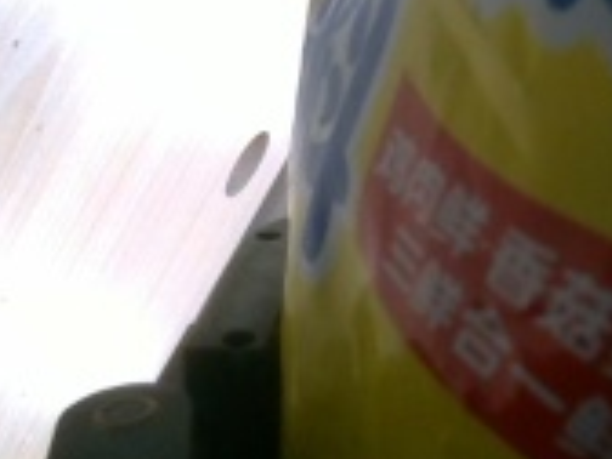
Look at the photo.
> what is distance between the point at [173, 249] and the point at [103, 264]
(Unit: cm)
roughly 4 cm
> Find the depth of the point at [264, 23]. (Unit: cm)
Looks like 31 cm.
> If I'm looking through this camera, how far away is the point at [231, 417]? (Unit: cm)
The point at [231, 417] sits about 9 cm away.
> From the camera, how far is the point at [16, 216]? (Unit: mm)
Roughly 240 mm.
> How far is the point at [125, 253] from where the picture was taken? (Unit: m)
0.30 m.
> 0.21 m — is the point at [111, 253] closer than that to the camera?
No
